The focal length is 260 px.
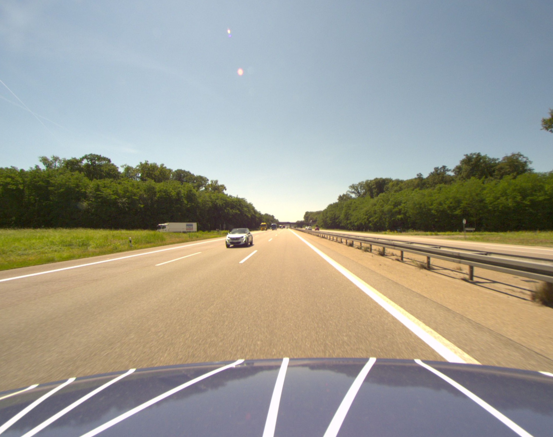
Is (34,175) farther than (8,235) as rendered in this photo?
Yes

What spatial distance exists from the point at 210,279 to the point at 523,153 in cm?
10690

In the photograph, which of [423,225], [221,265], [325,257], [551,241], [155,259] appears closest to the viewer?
[221,265]

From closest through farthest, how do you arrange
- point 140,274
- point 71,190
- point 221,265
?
point 140,274, point 221,265, point 71,190

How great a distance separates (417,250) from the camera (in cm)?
831

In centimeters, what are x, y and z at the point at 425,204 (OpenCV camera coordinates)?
(4329, -378, 7237)

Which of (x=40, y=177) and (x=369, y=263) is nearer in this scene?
(x=369, y=263)

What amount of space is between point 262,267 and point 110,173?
8921cm

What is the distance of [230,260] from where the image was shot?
13274 millimetres

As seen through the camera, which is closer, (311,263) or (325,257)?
(311,263)

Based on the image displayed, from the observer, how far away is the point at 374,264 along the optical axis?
33.7ft

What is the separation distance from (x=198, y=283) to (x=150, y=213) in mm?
73767

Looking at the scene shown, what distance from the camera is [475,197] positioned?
62.4 m

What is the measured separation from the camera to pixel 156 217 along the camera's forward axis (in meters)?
75.9

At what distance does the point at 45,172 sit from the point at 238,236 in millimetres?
72545

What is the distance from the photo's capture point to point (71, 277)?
9965 mm

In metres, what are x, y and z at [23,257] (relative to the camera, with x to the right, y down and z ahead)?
(-15.82, 2.51, 16.69)

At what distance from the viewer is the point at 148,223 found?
240ft

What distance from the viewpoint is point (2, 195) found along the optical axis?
211 feet

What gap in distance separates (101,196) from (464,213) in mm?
98032

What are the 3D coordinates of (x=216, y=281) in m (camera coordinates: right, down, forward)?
(-1.87, 2.01, 8.06)

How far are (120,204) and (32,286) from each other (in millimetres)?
68495

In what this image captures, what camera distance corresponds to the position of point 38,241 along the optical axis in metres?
21.4
